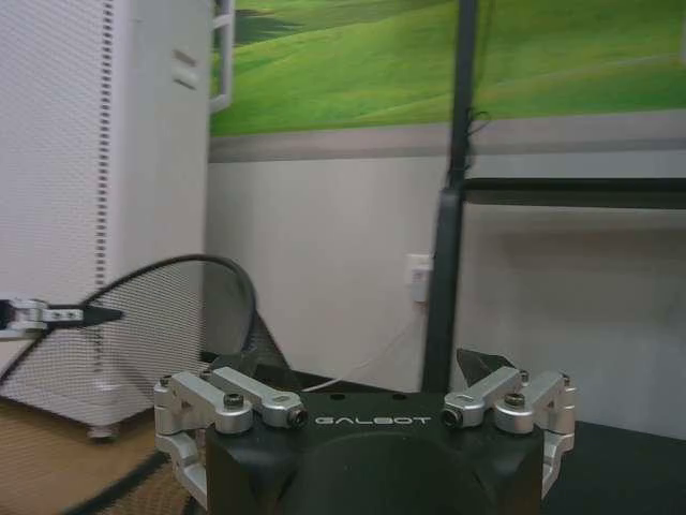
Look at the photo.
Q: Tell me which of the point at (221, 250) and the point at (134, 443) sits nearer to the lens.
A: Looks like the point at (134, 443).
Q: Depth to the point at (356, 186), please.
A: Maybe 1.151 metres.
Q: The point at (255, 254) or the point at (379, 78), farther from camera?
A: Looks like the point at (255, 254).
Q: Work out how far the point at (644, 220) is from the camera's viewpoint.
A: 0.891 metres.
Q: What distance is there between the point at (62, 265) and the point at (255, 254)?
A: About 0.533 metres, straight-line.
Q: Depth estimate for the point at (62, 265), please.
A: 0.861 metres, roughly.
